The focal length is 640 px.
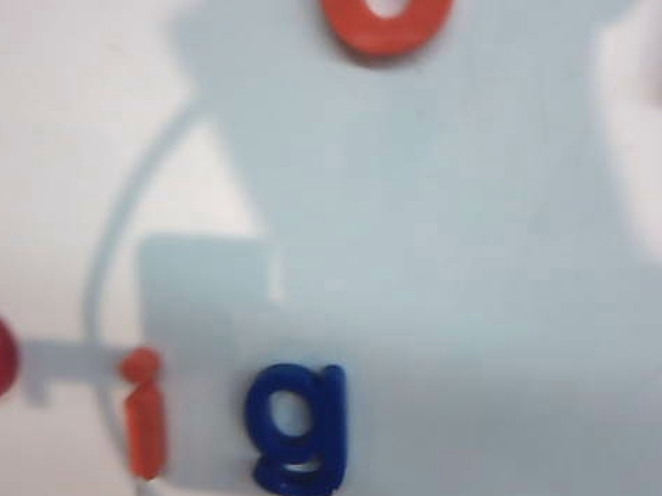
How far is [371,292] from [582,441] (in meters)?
0.054

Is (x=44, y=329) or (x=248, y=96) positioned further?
(x=44, y=329)

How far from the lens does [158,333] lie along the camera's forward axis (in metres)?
0.140

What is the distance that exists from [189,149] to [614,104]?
0.079 metres

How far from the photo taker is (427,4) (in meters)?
0.110

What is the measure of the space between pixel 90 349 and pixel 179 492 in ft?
0.133

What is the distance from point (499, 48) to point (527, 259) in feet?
0.128

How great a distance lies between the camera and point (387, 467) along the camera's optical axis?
0.141m

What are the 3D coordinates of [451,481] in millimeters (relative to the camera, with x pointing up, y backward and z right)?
(-52, -139, 27)

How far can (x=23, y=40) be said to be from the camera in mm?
126

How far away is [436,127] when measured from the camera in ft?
0.390

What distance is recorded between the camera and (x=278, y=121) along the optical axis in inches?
4.85

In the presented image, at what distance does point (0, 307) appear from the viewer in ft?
0.475

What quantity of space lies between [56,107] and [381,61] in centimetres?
6.5

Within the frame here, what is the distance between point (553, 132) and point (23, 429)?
13.6cm

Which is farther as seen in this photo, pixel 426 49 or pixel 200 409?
pixel 200 409

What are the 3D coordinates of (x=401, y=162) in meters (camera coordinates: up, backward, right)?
(0.016, -0.122, 0.013)

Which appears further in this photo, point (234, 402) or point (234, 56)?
point (234, 402)

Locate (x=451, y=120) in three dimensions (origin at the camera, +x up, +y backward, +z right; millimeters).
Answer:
(23, -118, 22)

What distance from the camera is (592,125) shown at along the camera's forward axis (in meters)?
0.115

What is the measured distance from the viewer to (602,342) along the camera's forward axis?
0.412 ft
